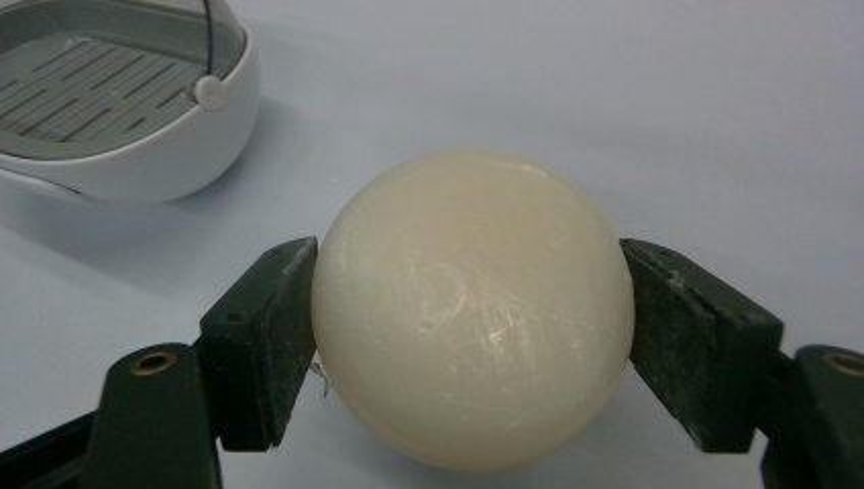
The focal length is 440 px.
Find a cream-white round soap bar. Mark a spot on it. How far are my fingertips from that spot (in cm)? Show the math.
Where the fingertips would meet: at (466, 270), depth ≈ 11.2 cm
Cream-white round soap bar: at (471, 290), depth ≈ 7.8 cm
Forward = object depth - fingertip depth = 7.8 - 11.2 = -3.4 cm
Right of the fingertips ≈ -0.2 cm
Down from the fingertips ≈ 0.2 cm
Distance = √(forward² + right² + down²) = √((-3.4)² + (-0.2)² + 0.2²) = 3.4 cm
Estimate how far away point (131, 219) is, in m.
0.177
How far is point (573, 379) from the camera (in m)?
0.074
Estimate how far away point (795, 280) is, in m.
0.131
